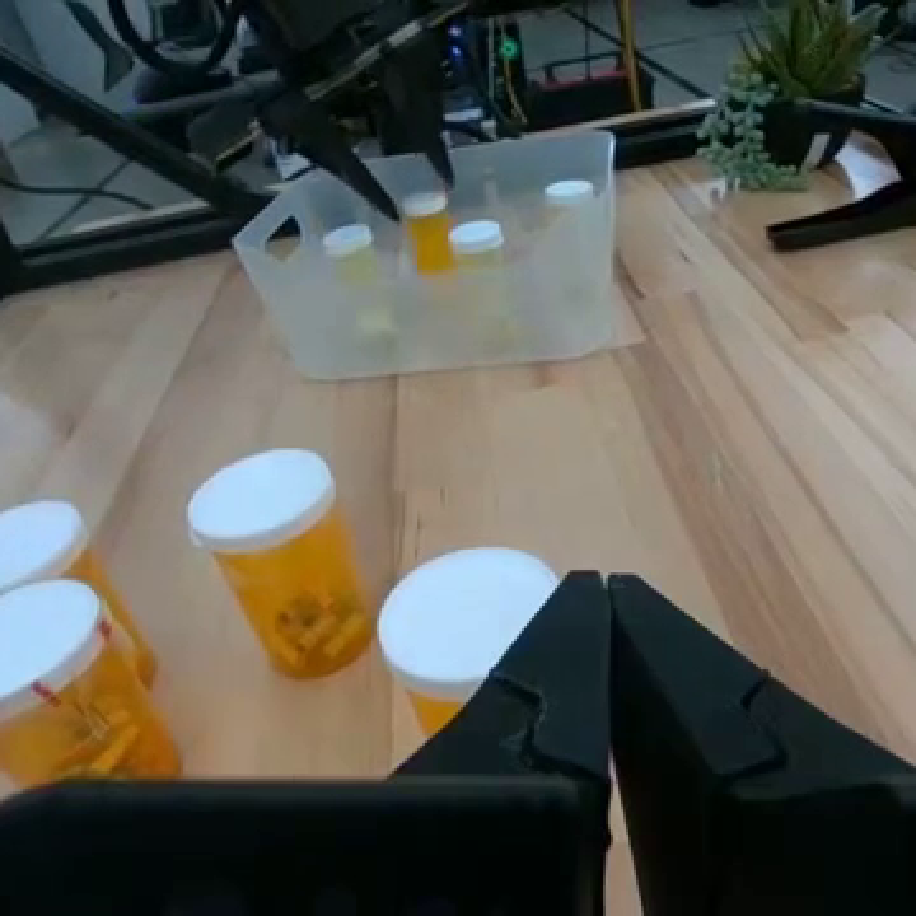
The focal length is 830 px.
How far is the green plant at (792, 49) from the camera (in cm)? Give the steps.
Real size ≈ 8.8 cm
Edges: (744, 49), (871, 49)
Apparent size = 871 - 744 = 127 px
Depth = focal length * real size / apparent size = 830 * 8.8 / 127 = 57.5 cm
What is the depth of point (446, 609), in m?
0.200
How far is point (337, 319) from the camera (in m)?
0.432
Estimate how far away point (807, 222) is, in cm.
50.8
